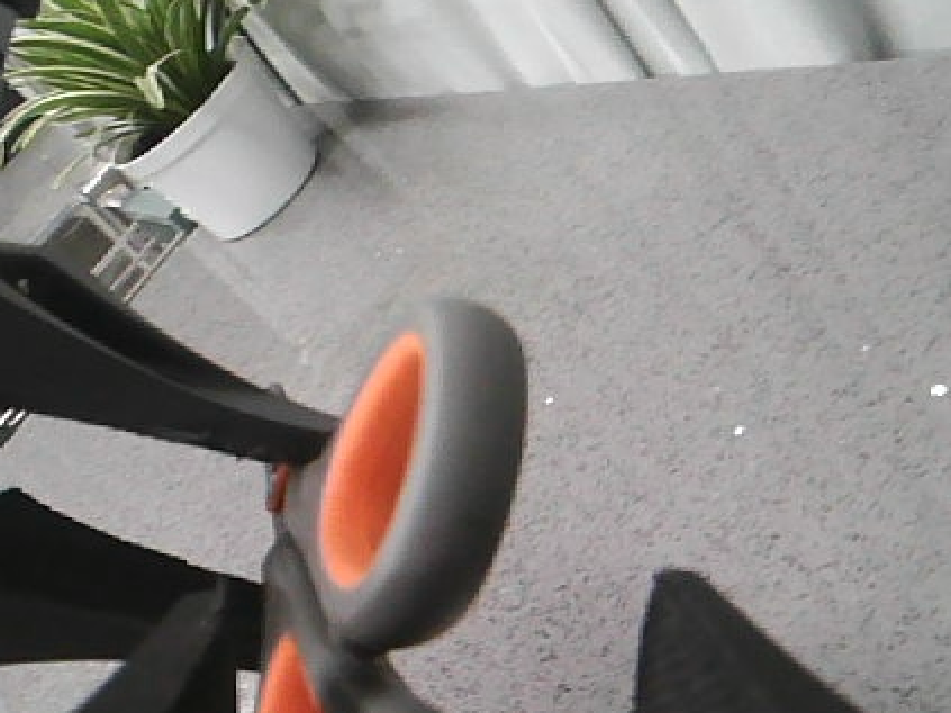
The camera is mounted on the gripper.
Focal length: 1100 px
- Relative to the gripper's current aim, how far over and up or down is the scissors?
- Left: 0.009 m, then up: 0.009 m
